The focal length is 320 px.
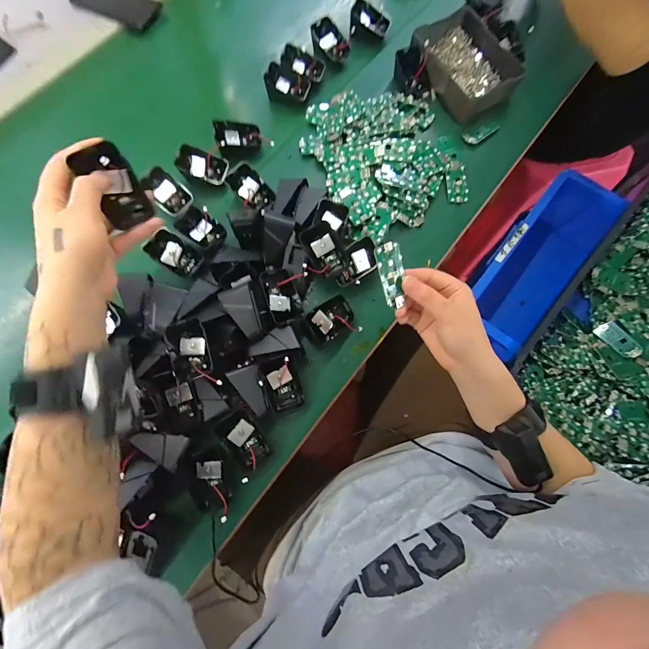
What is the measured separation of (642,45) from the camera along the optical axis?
446mm

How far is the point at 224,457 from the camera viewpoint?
36.0cm

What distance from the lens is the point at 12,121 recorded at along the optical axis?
509 mm

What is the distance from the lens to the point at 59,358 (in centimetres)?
23.8

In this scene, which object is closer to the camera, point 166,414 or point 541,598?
point 541,598

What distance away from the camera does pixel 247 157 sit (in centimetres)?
49.6

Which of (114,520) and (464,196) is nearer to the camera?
(114,520)

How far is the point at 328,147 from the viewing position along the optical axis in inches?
18.87

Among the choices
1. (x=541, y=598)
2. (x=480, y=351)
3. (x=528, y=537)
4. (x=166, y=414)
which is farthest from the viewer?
(x=166, y=414)

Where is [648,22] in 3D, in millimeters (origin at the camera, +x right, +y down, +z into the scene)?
(445, -415, 435)

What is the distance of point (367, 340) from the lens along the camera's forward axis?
43.0 cm

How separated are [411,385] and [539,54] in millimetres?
638

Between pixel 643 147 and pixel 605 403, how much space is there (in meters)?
0.737

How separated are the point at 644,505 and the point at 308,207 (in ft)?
1.442

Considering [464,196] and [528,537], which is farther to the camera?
[464,196]

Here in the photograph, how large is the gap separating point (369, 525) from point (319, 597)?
0.086 metres

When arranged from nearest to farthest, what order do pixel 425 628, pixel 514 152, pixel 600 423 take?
pixel 425 628 < pixel 600 423 < pixel 514 152

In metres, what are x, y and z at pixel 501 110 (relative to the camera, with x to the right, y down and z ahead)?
(0.288, -0.349, 0.513)

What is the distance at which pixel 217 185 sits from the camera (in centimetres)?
48.0

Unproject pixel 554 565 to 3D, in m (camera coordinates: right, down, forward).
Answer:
(0.147, 0.154, 0.201)

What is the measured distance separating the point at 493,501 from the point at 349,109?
544 millimetres

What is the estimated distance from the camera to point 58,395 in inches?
9.22

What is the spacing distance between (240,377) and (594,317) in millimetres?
587
